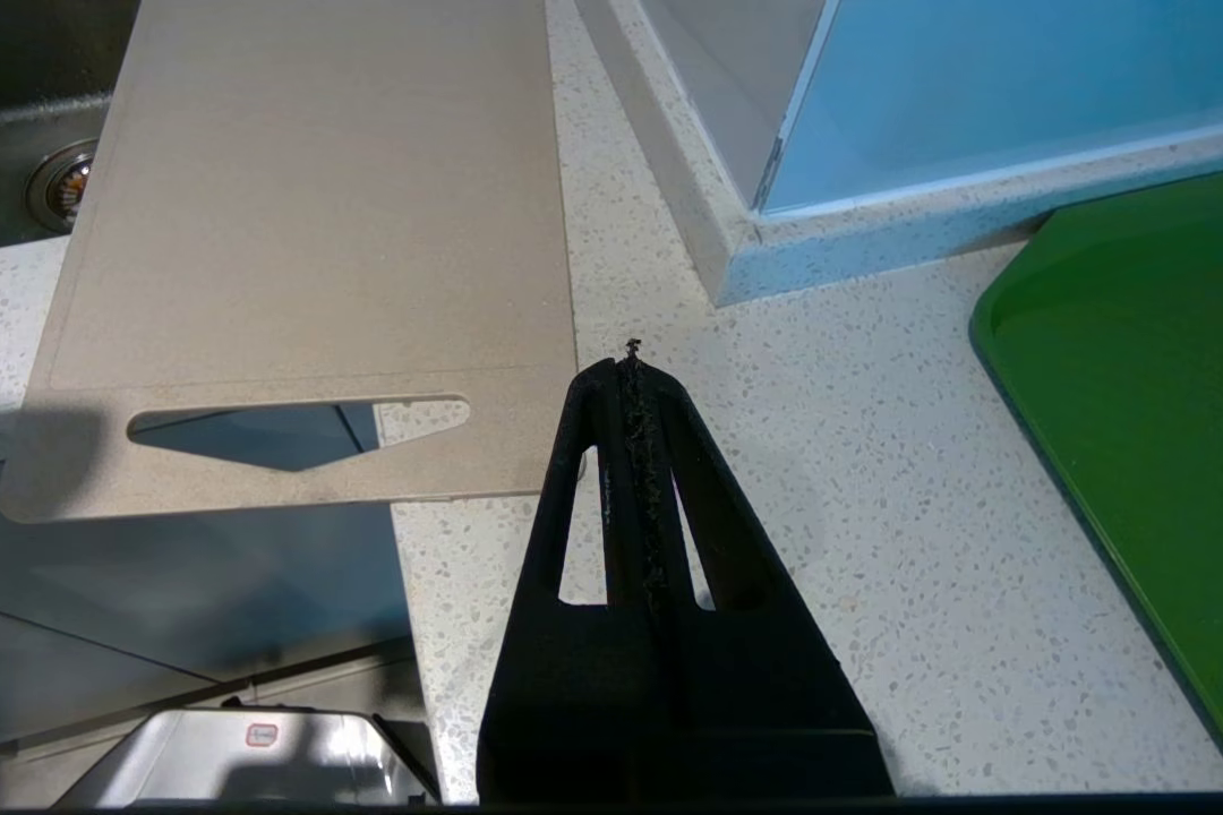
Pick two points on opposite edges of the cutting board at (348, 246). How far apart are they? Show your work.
Actual size ≈ 25.0 cm
Edge pixels: (65, 262), (563, 234)
Size in pixels = √((563 − 65)² + (262 − 234)²) = 499 px
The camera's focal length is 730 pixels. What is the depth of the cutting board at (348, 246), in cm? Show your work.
Depth = focal length × actual size / size in pixels = 730 × 25.0 / 499 = 36.6 cm
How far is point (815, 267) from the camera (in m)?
0.352
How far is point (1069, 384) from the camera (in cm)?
34.8
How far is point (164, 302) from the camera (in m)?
0.350
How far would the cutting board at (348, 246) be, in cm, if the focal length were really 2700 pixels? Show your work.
Depth = focal length × actual size / size in pixels = 2700 × 25.0 / 499 = 135.3 cm
